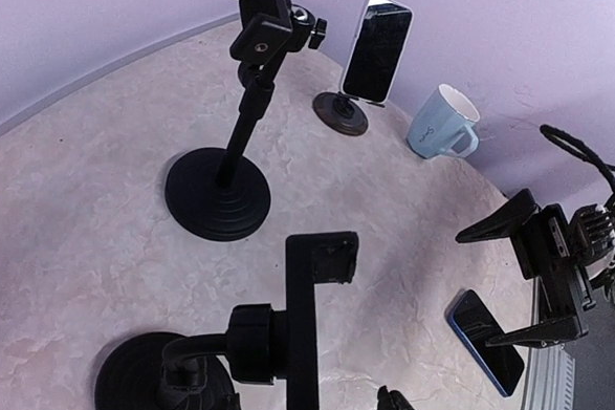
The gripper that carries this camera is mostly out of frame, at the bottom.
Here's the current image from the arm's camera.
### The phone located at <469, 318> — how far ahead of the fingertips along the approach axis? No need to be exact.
approximately 0.27m

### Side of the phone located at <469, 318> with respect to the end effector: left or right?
right

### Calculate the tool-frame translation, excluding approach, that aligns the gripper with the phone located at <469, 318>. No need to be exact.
0.21m right, 0.21m down

